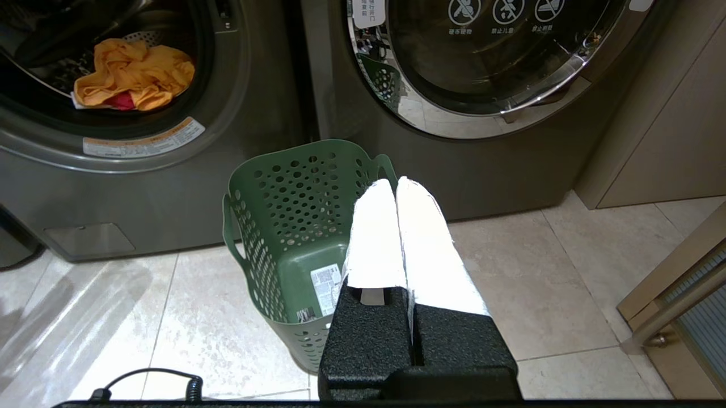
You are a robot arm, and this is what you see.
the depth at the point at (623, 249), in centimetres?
93.7
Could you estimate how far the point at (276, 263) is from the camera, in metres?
0.902
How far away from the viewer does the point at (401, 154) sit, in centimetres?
80.8
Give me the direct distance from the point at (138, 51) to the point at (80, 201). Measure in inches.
13.8
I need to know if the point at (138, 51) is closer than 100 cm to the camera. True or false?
true
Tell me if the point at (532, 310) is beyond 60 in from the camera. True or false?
false
